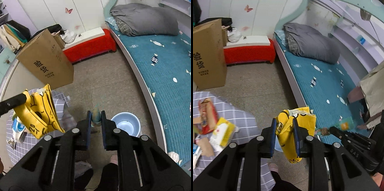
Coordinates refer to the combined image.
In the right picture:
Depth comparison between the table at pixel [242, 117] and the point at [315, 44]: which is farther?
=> point at [315, 44]
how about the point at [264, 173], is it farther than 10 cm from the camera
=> yes
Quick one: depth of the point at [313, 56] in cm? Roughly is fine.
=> 110
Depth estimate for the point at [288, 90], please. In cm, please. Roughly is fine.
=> 128
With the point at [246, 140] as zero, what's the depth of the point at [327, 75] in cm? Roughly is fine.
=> 84
